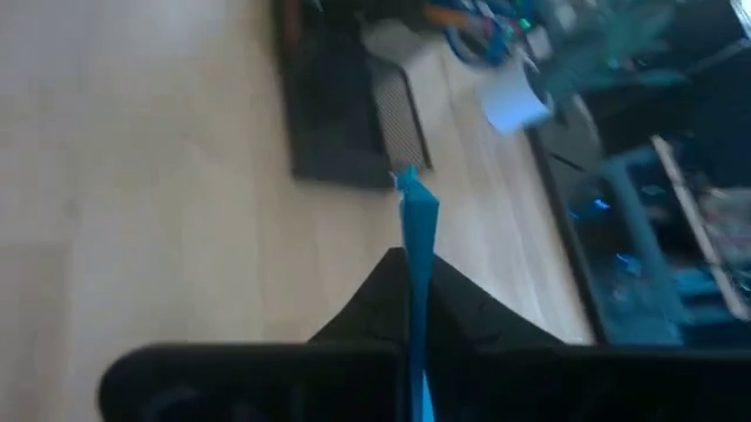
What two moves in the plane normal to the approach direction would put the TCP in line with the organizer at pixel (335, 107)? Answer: 0.046 metres to the left / 0.024 metres up
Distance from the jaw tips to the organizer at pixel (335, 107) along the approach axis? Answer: roughly 0.245 metres
